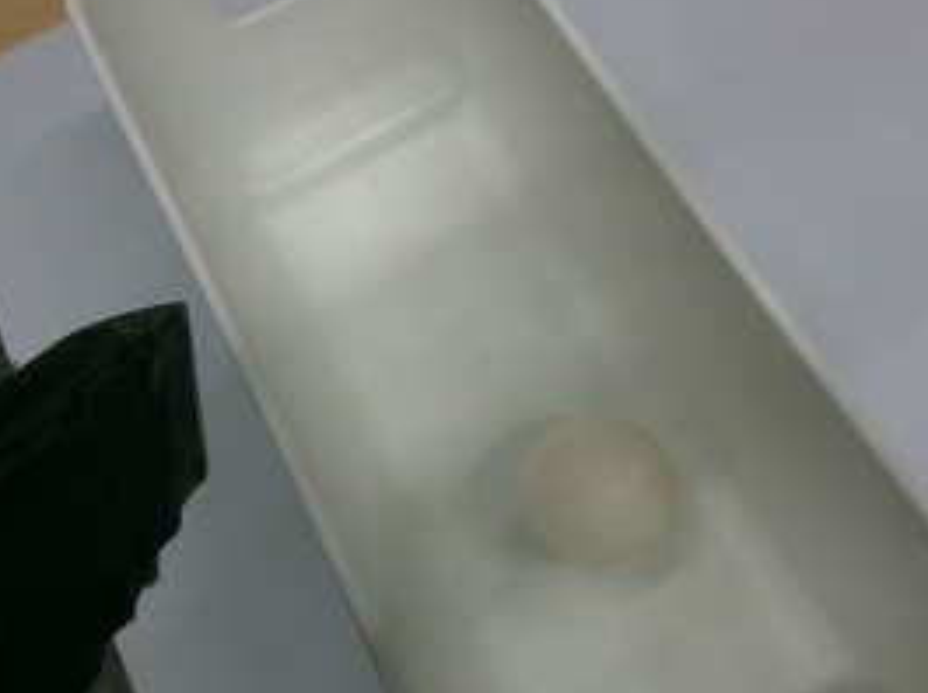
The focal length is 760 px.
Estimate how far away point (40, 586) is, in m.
0.061
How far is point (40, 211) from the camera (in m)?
0.272
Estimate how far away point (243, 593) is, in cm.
22.2
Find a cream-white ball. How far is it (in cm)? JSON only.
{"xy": [600, 474], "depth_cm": 22.1}
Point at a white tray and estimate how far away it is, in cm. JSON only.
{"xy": [474, 285], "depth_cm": 24.7}
